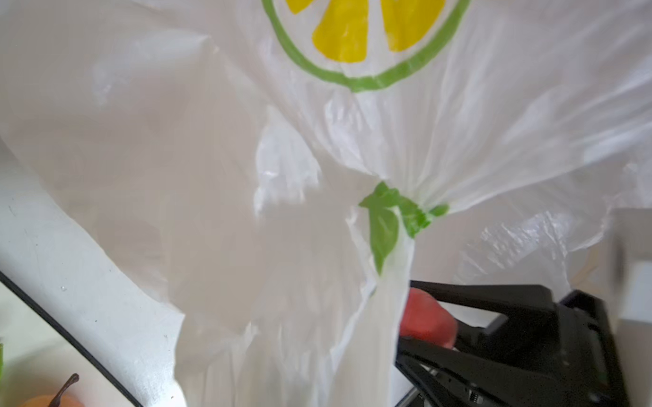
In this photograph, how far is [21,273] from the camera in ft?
0.59

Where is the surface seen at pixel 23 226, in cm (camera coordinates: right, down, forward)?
(-20.3, 1.4, 18.4)

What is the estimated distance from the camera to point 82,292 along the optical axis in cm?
20.2

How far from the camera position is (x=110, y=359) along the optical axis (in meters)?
0.21

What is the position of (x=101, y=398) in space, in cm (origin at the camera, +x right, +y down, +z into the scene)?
(-16.1, 13.0, 19.5)

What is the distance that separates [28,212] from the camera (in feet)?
0.61

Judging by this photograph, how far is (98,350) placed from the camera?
20.4cm

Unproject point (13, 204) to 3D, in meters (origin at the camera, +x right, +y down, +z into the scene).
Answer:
(-0.207, 0.000, 0.182)

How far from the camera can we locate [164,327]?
0.778ft

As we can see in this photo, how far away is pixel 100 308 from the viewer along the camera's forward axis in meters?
0.21

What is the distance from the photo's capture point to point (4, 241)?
0.18 meters

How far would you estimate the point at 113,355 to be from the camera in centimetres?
21.0
